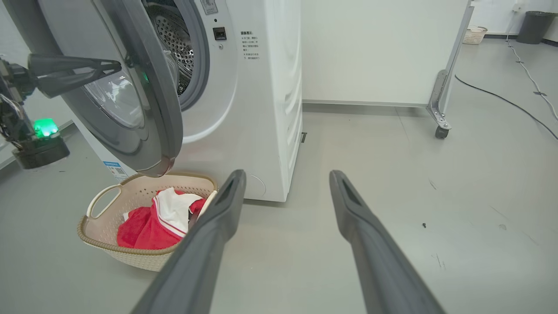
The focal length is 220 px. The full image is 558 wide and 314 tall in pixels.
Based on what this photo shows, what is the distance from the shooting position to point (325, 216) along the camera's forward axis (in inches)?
23.75

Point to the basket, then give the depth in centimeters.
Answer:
(144, 261), 44.5 centimeters

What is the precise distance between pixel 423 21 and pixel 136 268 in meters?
1.18

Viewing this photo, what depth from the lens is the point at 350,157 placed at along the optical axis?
2.629 ft

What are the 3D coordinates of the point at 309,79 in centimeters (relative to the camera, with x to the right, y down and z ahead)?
(13.7, -42.5, 95.8)

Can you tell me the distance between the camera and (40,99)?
3.012ft

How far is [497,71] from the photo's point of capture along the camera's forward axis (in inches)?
52.85

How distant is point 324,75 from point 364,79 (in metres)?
0.17

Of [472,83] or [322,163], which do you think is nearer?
[322,163]

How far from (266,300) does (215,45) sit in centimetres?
51.5

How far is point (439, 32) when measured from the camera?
73.9cm

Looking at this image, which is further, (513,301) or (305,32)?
(305,32)

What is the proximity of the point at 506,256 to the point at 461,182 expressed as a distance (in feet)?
0.82

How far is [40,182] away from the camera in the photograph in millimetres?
842

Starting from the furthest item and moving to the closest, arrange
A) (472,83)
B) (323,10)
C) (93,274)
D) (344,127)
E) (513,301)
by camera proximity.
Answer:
(472,83) → (344,127) → (323,10) → (93,274) → (513,301)

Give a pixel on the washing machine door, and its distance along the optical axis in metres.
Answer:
[159,113], 0.287 metres

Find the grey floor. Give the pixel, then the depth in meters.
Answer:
(392, 196), 0.638 meters

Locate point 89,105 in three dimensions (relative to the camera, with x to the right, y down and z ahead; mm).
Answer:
(-395, -145, 436)

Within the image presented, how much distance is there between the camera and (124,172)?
2.156ft

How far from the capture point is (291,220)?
604mm
